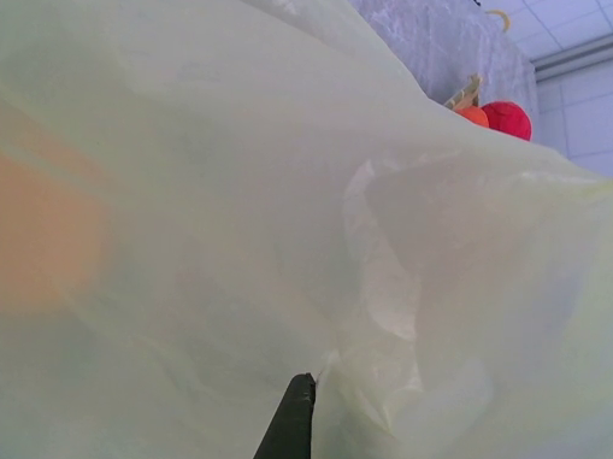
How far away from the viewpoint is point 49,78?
19.5 centimetres

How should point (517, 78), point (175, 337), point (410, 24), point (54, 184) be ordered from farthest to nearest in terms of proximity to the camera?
point (517, 78) > point (410, 24) > point (175, 337) > point (54, 184)

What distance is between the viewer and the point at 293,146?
239mm

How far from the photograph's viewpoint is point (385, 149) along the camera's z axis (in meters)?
0.24

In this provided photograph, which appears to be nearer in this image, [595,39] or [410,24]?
[410,24]

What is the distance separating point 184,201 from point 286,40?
11.2cm

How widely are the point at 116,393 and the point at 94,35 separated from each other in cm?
15.5

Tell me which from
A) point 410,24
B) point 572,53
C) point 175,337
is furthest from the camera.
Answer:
point 572,53

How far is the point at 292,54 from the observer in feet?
0.86

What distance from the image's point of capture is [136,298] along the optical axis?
0.21m

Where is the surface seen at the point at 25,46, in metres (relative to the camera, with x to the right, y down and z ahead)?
(-0.113, -0.074, 0.190)

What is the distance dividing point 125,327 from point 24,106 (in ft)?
0.32

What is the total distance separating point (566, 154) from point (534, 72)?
14.0 centimetres

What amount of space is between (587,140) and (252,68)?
2.218 ft

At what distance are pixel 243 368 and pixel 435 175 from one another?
13.3 cm

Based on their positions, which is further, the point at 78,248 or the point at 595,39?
the point at 595,39

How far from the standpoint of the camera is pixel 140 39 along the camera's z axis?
222 mm

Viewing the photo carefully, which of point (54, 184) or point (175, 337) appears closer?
point (54, 184)

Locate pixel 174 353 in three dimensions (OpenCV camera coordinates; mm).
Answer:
(-60, 56, 213)

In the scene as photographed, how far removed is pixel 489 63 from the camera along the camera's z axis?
1.933 ft

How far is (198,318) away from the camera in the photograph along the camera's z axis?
22.1 cm

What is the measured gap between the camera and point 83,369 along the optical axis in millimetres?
190

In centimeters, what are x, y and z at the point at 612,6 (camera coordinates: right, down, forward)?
(41.4, -30.1, 63.3)
